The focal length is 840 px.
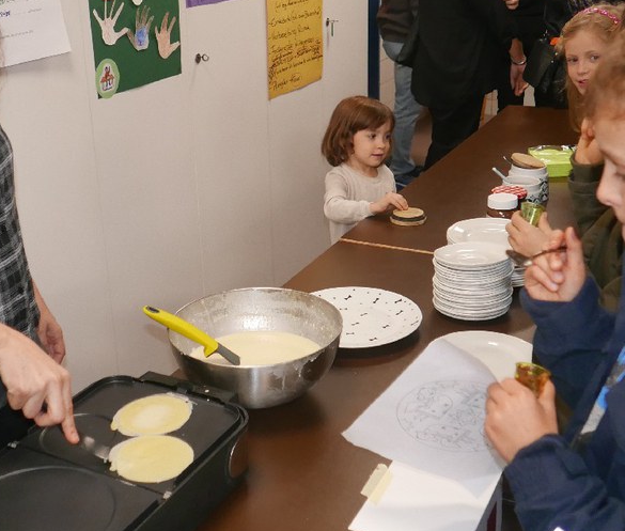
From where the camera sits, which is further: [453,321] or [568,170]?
[568,170]

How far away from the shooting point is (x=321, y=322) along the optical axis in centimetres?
146

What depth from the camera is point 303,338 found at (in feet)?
4.79

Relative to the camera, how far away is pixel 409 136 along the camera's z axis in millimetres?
4931

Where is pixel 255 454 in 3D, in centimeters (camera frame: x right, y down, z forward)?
(-8, 28, 124)

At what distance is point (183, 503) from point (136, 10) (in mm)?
1871

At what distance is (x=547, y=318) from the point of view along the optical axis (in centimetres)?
124

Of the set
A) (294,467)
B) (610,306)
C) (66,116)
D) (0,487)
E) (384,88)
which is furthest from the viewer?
(384,88)

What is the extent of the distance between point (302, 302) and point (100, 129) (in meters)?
1.21

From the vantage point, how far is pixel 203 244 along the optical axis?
9.99 feet

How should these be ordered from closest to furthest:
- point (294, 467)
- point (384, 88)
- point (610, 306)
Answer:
point (294, 467) < point (610, 306) < point (384, 88)

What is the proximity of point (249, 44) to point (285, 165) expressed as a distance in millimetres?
586

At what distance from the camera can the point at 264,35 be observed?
324 cm

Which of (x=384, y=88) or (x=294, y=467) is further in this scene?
(x=384, y=88)

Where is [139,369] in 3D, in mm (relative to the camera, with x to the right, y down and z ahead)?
(-568, 340, 2738)

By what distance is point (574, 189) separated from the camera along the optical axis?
1869 millimetres

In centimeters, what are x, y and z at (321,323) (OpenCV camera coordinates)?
(1, 10, 146)

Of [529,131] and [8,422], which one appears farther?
[529,131]

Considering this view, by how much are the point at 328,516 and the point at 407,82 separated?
398cm

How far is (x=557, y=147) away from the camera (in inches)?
111

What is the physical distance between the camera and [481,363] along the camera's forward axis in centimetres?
147

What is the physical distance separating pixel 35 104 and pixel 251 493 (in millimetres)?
1423

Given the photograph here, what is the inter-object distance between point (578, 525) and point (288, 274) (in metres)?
2.81
